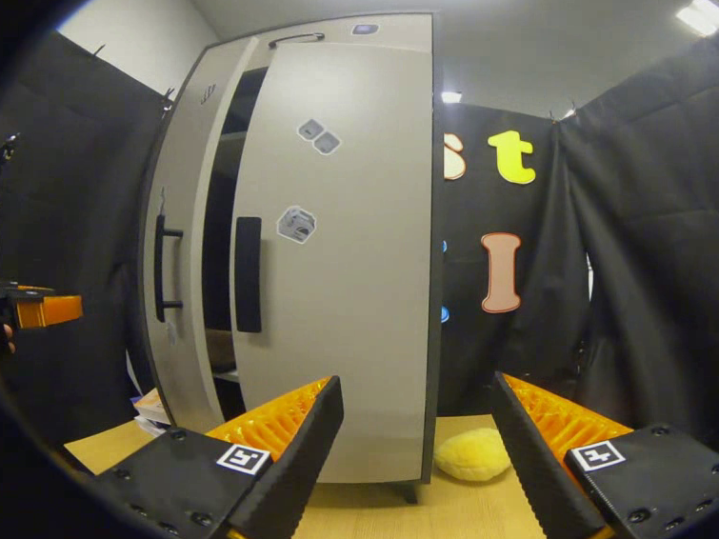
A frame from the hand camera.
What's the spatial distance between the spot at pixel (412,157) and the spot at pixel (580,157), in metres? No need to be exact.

The spot at pixel (412,157) and the spot at pixel (580,157) are 1.05m apart.

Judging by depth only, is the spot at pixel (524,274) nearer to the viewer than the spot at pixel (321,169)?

no

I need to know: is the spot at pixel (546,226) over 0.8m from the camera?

yes

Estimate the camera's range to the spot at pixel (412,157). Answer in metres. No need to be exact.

In camera coordinates, the spot at pixel (412,157) has a depth of 0.34m.

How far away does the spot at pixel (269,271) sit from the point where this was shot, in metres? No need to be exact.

The depth of the spot at pixel (269,271) is 0.31m.

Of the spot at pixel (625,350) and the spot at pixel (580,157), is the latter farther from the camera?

yes

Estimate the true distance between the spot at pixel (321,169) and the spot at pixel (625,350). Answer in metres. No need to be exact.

distance from the spot at pixel (321,169) to the spot at pixel (625,350) is roughly 0.98m

